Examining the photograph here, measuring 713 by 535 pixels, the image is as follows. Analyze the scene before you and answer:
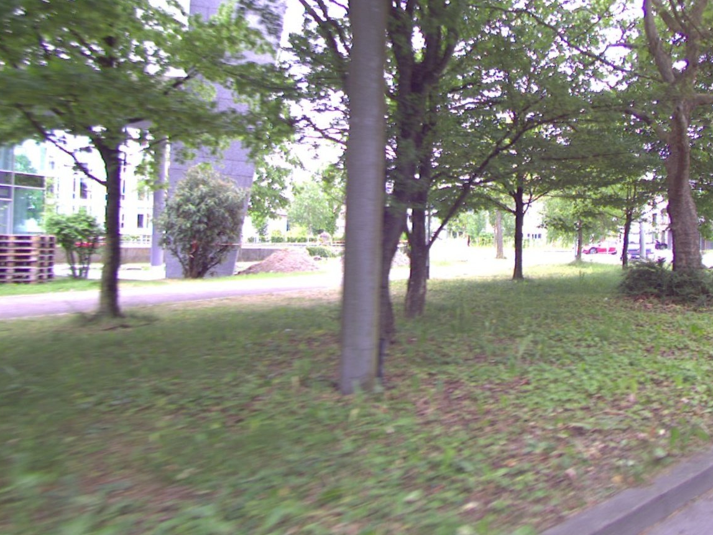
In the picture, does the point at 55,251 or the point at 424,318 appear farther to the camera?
the point at 55,251

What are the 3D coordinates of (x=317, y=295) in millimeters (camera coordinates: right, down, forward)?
(-827, 593, 13759)

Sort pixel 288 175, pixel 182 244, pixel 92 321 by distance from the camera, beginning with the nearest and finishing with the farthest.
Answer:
pixel 92 321 < pixel 182 244 < pixel 288 175

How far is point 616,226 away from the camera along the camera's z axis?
2390cm

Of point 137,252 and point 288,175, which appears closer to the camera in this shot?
point 288,175

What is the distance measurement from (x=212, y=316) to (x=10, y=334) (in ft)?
9.31

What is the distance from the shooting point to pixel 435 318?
9.32 m

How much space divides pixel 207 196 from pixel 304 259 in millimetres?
4809

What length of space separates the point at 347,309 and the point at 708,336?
521cm

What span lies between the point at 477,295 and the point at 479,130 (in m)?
5.84

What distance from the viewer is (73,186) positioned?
82.2 meters

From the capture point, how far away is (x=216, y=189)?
18.8 meters

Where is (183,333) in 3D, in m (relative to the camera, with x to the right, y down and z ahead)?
(-2.14, 0.77, 7.97)

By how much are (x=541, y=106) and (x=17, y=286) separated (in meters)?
11.9

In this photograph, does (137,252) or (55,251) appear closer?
(55,251)

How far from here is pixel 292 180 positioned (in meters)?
32.9

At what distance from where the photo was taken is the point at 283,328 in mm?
8460

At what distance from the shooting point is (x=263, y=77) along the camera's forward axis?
6327 millimetres

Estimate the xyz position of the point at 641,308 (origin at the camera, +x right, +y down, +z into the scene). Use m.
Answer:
(4.49, 0.62, 9.46)

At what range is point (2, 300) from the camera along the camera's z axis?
1286cm

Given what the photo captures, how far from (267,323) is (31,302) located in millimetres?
6220

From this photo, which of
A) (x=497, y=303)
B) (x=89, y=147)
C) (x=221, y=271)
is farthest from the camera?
(x=221, y=271)

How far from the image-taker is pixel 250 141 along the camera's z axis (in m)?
10.2
